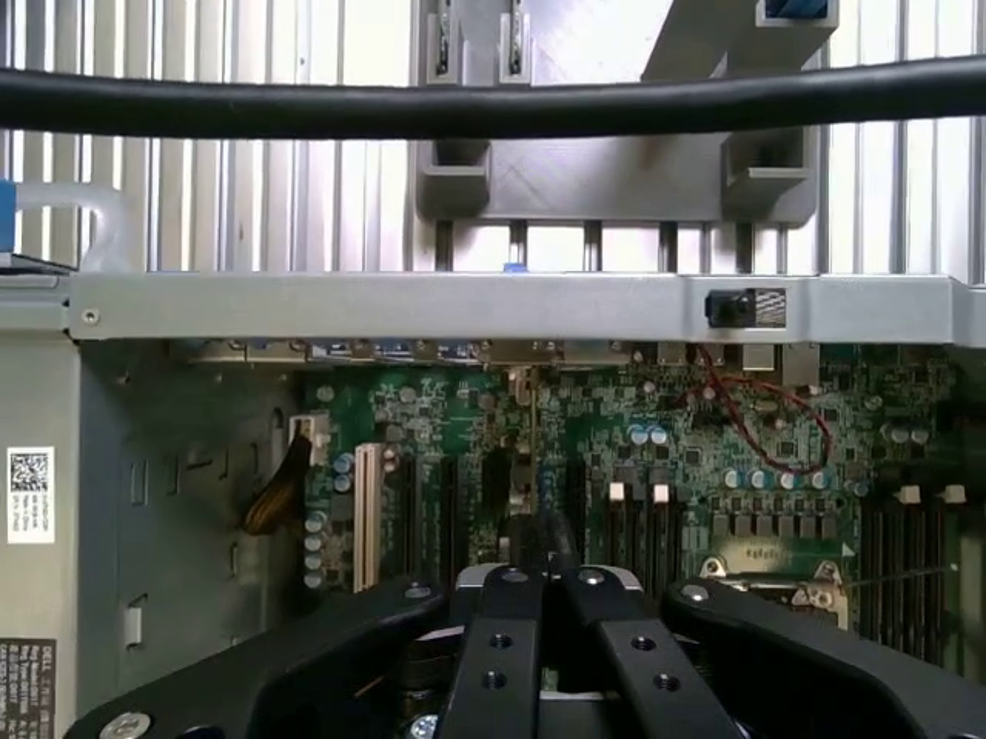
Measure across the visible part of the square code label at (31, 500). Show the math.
Actual span ≈ 2.5 cm
Endpoints: (31, 447), (31, 542)
Apparent span = 542 - 447 = 95 px
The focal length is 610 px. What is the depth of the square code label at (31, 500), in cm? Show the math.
Distance = focal length × actual span / apparent span = 610 × 2.5 / 95 = 16.1 cm
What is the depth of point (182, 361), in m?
0.201
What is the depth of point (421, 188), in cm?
30.4
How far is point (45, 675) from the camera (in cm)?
15.9
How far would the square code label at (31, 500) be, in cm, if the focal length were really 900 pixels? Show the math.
Distance = focal length × actual span / apparent span = 900 × 2.5 / 95 = 23.7 cm
